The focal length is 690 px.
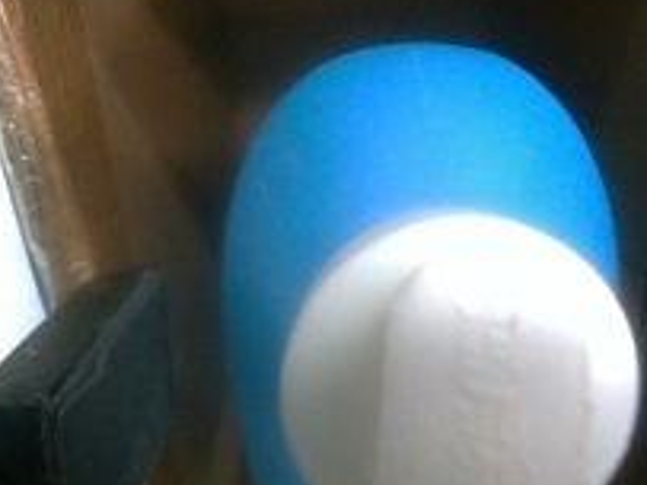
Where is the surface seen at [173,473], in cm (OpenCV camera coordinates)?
(-2.3, 3.5, 10.3)

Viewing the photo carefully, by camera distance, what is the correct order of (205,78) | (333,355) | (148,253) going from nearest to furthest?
(333,355), (148,253), (205,78)

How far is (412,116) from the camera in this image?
0.282ft

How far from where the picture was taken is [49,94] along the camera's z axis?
3.68 inches

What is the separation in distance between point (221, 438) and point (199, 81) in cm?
9.4

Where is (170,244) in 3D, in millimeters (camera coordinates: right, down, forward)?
(-28, 0, 129)

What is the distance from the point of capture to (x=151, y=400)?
0.286 feet

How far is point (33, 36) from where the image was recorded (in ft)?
0.300

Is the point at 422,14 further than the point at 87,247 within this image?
Yes

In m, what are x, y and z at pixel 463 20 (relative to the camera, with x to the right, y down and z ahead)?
(0.047, -0.074, 0.235)

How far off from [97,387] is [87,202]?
0.034 meters

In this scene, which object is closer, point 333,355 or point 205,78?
point 333,355

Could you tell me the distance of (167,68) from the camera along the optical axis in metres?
0.158

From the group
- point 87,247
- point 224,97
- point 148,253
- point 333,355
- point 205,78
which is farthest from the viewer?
point 224,97

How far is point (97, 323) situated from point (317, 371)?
0.028 metres

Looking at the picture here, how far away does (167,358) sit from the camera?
3.65 inches

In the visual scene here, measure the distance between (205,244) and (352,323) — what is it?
11.0cm

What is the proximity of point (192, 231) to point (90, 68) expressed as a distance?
0.177ft

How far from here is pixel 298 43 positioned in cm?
23.9

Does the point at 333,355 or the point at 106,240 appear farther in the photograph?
the point at 106,240

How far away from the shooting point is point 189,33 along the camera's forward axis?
18.7 cm

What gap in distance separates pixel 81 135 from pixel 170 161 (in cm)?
4.6

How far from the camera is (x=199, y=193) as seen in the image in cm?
16.8
